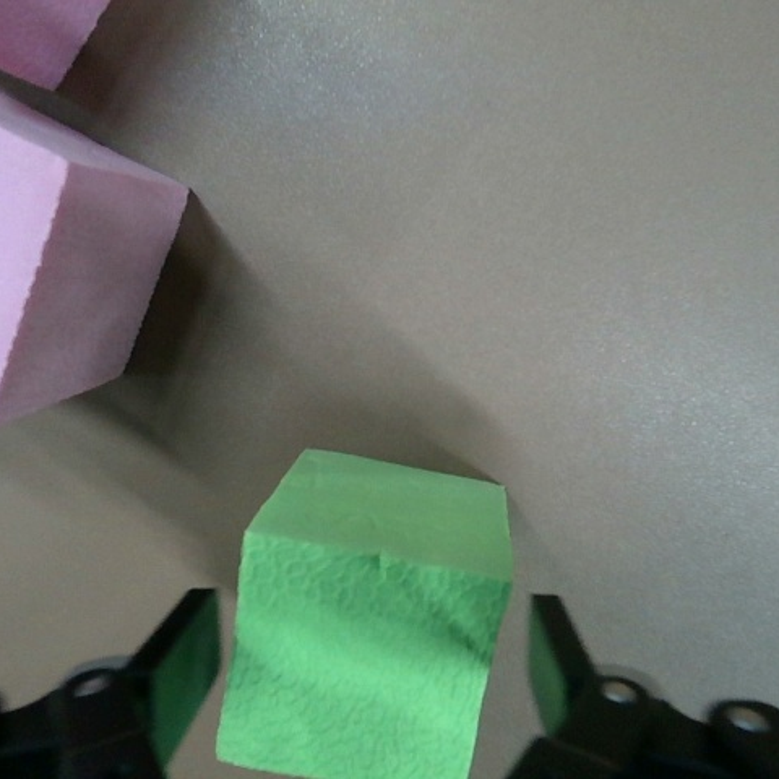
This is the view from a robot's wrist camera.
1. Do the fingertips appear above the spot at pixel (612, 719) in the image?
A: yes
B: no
A
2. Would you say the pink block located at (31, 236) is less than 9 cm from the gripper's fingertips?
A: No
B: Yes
A
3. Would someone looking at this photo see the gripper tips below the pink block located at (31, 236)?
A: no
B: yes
B
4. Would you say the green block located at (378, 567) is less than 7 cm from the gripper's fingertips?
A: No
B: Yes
B
